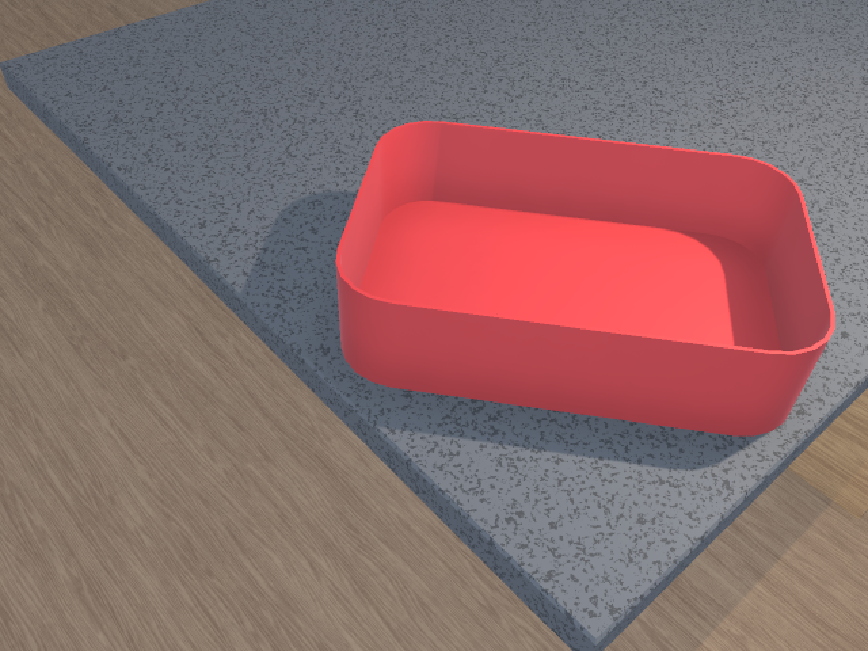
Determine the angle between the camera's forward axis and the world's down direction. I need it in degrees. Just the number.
45
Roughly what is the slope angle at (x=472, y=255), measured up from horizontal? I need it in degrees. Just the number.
0
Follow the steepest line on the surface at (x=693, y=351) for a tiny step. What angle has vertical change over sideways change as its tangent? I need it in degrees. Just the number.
90
